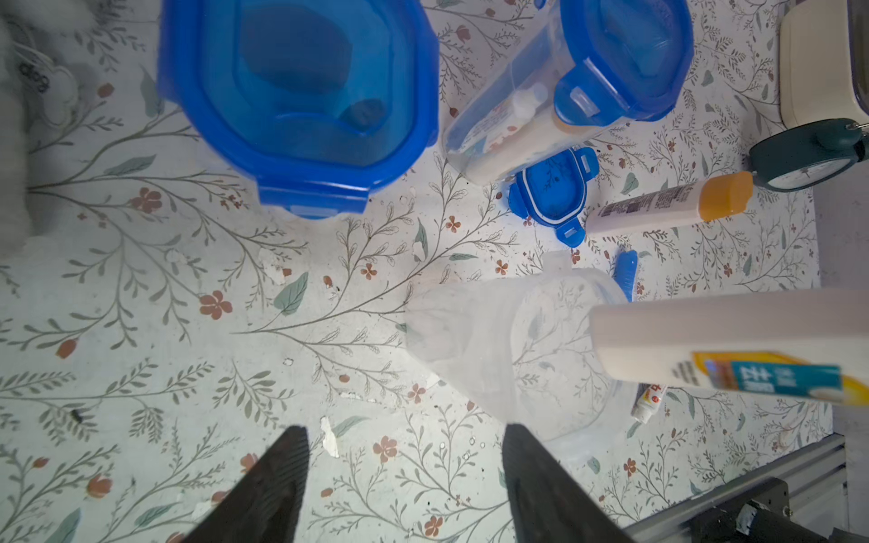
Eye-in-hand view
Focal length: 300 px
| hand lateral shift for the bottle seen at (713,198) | Right by 22.8cm |
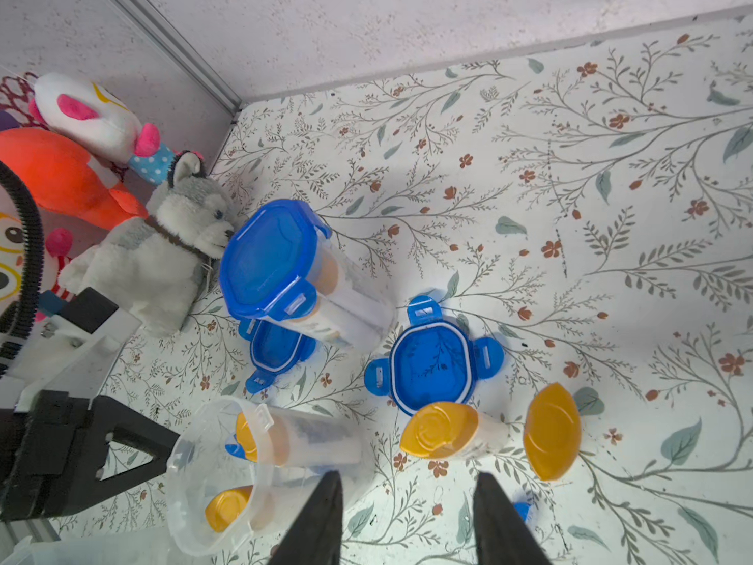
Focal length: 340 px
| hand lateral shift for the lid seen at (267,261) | Left by 10.0cm |
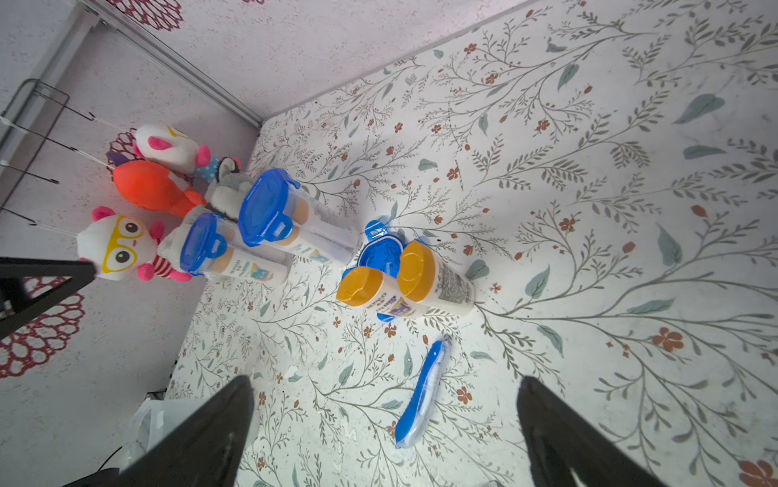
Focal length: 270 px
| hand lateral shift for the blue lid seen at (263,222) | Left by 13.9cm |
